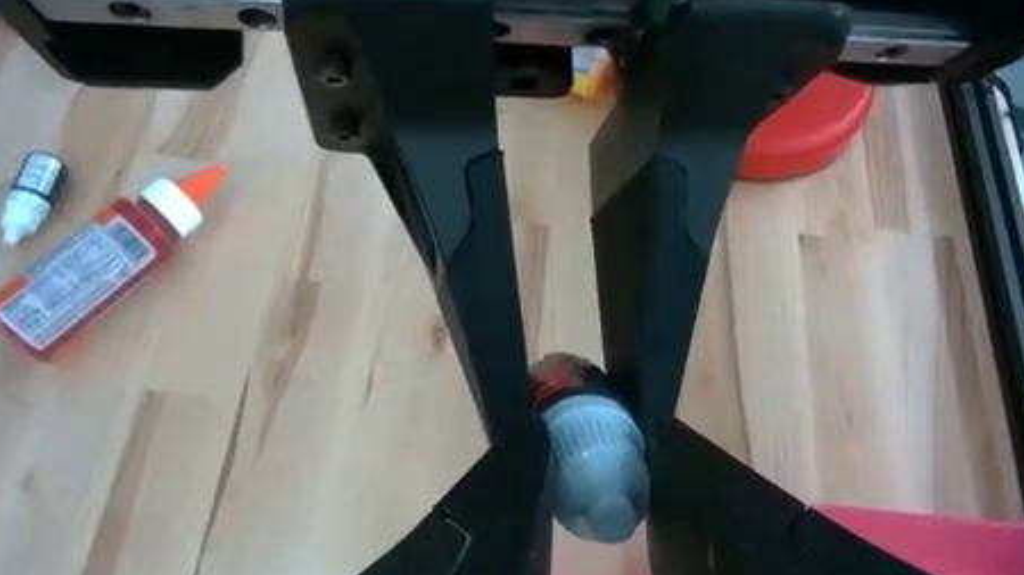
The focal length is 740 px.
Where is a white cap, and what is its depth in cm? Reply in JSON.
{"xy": [601, 496], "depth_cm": 9.9}
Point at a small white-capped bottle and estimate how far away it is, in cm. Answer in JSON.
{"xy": [35, 189], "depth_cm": 35.2}
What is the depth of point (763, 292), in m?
0.377
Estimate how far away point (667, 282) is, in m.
0.123
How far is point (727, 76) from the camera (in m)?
0.119
